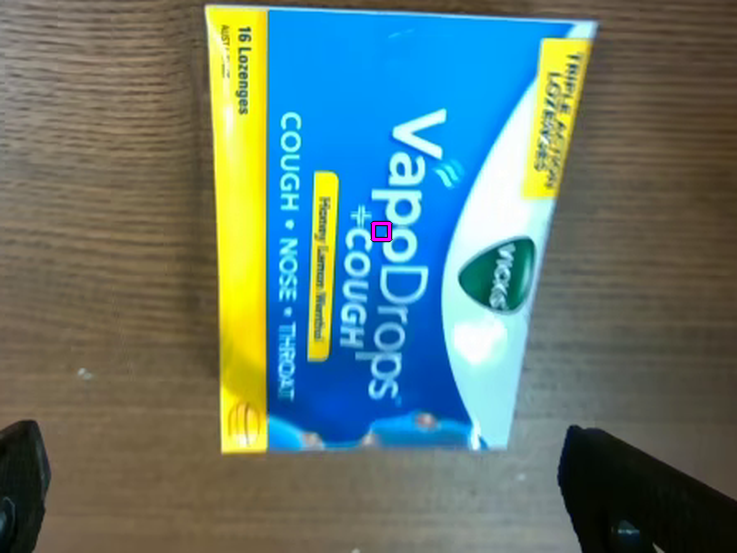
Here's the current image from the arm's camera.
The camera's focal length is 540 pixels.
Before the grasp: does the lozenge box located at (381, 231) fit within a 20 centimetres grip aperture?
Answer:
Yes
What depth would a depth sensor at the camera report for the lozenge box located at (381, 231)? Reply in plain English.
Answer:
The depth is 12.3 centimetres.
